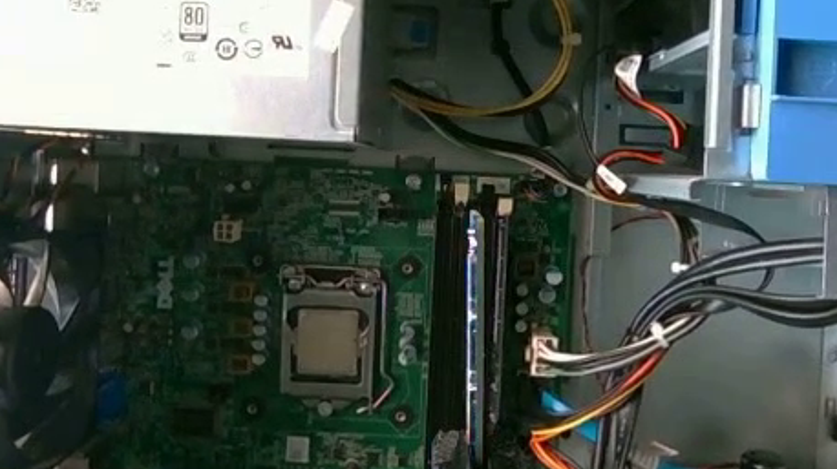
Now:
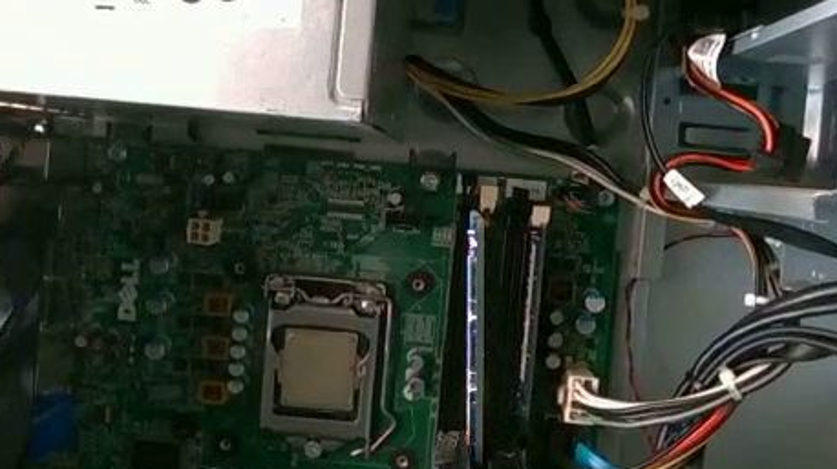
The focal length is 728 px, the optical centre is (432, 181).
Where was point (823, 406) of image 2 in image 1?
[753, 357]
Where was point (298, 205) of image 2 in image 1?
[305, 206]
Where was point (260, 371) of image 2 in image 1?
[278, 345]
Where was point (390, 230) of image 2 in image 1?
[382, 224]
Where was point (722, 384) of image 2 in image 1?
[653, 335]
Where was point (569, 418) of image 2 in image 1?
[535, 372]
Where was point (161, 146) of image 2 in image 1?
[187, 162]
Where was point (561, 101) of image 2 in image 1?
[519, 111]
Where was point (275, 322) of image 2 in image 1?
[289, 304]
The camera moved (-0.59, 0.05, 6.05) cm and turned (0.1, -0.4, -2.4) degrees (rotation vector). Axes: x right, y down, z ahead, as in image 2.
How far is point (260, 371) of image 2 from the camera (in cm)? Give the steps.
In image 1: (278, 345)
Lens distortion: small
Corrected for the turn = (278, 345) rotated by (-0.1, 0.4, 2.4) degrees = (276, 340)
Shift in y = 340 - 371 = -31 px
Pixels from centre = 340 - 181 = 159 px
Depth = (focal length · move down - pixels from centre · move ahead) / shift = (728 · 0.05 - 159 · 6.05) / (-31) = (36.4 - 961.95) / (-31) = -925.55 / (-31) = 29.9 cm
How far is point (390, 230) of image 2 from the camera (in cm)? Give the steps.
In image 1: (382, 224)
Lens distortion: small
Corrected for the turn = (382, 224) rotated by (-0.1, 0.4, 2.4) degrees = (385, 223)
Shift in y = 223 - 230 = -7 px, too small to triangulate
Estimated depth ≈ 30.2 cm
